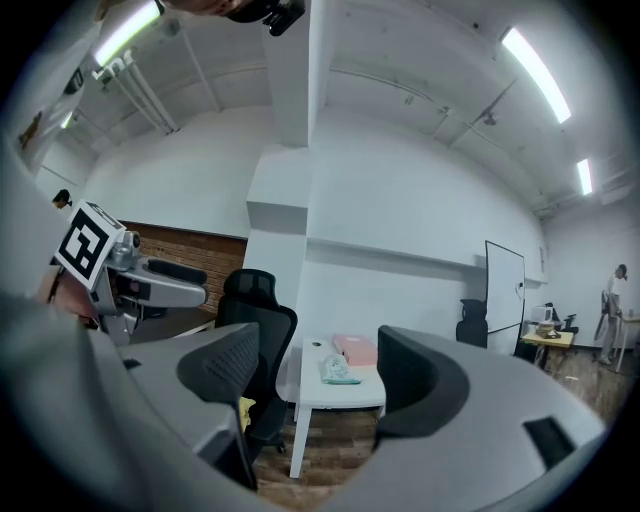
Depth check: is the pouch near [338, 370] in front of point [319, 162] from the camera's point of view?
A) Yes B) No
A
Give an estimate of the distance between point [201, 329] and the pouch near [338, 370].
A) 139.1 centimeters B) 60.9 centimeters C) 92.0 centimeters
C
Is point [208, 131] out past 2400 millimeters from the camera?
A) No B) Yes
A
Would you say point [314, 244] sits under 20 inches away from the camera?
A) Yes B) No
B
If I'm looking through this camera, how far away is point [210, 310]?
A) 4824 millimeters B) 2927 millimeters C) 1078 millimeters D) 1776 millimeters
C
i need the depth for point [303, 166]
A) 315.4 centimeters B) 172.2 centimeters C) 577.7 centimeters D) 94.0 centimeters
D
